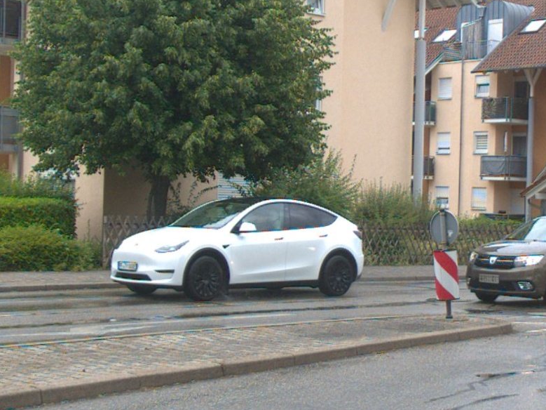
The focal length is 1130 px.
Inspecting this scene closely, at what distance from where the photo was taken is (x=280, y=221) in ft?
64.1

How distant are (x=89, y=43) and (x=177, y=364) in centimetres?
1461

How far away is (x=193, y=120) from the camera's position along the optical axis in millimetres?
23484

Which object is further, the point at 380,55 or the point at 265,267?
the point at 380,55

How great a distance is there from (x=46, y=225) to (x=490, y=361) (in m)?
14.0

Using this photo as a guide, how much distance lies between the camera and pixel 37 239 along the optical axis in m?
21.8

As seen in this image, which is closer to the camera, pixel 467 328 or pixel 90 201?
pixel 467 328

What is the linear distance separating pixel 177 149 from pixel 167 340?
41.0 feet

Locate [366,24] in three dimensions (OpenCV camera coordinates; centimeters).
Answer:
(291, -533, 3508)

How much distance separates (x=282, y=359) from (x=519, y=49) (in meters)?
48.8

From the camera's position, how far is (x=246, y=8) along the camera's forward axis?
23745 mm

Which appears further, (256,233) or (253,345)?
(256,233)

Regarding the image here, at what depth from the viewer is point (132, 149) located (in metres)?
23.7

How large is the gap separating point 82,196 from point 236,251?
1178cm

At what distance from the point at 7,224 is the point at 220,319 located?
9729 millimetres

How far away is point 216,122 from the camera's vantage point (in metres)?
22.8

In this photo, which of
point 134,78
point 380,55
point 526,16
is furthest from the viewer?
point 526,16

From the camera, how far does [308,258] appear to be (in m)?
19.3

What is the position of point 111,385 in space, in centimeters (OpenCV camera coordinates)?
(-125, 133, 884)

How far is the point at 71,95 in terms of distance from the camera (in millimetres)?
23131

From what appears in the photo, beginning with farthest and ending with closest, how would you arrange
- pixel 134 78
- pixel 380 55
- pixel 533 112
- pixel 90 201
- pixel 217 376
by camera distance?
1. pixel 533 112
2. pixel 380 55
3. pixel 90 201
4. pixel 134 78
5. pixel 217 376

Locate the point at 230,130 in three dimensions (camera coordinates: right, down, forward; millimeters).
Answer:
(-877, -1468, 23458)

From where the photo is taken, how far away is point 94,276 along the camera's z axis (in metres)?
21.2
